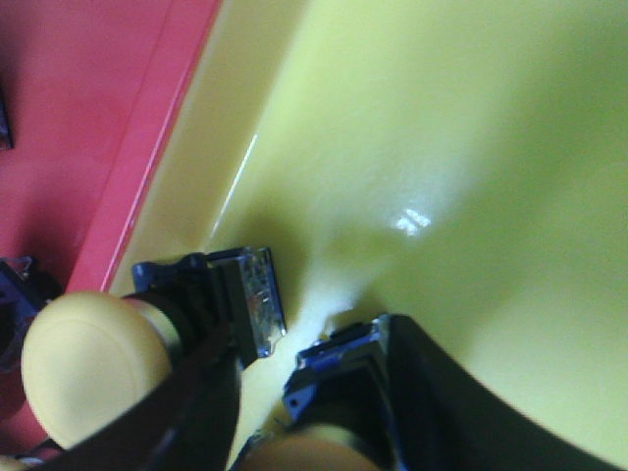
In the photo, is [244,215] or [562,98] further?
[244,215]

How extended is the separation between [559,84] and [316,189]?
80 mm

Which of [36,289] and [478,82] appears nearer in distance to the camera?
[478,82]

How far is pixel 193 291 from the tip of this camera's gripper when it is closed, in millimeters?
41

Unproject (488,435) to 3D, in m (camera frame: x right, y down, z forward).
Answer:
(0.025, 0.029, 0.068)

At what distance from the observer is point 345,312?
0.167 m

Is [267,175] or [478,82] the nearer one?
[478,82]

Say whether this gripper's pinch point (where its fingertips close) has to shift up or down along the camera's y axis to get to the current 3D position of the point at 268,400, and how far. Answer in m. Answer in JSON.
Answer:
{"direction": "down", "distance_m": 0.034}

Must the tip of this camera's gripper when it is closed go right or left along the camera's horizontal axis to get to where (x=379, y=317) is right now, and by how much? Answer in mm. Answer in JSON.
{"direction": "right", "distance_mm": 20}

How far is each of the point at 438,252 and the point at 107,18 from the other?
0.148 m

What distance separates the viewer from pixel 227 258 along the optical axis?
0.152 m

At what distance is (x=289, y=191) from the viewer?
0.555ft

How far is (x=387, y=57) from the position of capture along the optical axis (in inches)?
6.08

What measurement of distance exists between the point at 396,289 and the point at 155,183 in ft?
0.279

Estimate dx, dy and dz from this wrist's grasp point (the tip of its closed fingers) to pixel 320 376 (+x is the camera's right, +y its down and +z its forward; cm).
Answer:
(0.0, 0.9, 1.4)

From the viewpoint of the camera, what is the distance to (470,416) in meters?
0.073

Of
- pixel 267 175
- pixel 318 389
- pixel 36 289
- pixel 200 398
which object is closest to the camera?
pixel 200 398

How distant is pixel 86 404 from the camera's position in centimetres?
10.7

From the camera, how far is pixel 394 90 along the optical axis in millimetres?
155

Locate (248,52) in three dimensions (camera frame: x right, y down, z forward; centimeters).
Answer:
(-2.0, -5.4, 15.4)

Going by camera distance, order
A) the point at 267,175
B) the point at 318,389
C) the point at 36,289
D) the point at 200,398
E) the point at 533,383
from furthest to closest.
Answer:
the point at 36,289 > the point at 267,175 > the point at 533,383 > the point at 318,389 > the point at 200,398

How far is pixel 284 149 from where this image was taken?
168 mm

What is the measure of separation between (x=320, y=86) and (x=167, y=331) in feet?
0.310

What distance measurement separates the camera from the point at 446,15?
0.148 meters

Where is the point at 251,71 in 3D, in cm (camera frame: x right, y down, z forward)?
(-1.9, -5.0, 15.9)

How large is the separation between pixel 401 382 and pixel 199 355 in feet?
0.136

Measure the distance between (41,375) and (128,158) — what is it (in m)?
0.068
